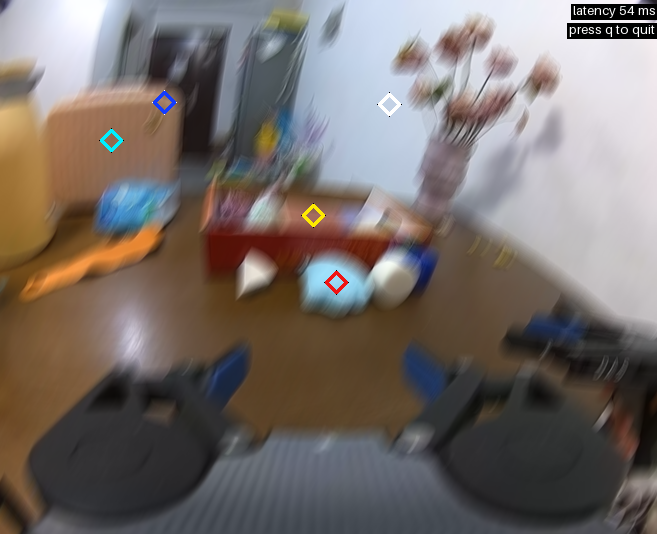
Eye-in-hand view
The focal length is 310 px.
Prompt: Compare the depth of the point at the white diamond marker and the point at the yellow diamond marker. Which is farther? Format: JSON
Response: {"answer": "point at the white diamond marker"}

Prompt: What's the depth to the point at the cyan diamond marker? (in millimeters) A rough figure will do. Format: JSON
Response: {"answer_mm": 439}

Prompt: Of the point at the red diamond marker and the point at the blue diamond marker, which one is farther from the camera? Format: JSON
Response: {"answer": "point at the blue diamond marker"}

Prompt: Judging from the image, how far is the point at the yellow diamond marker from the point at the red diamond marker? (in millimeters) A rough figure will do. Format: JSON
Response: {"answer_mm": 170}

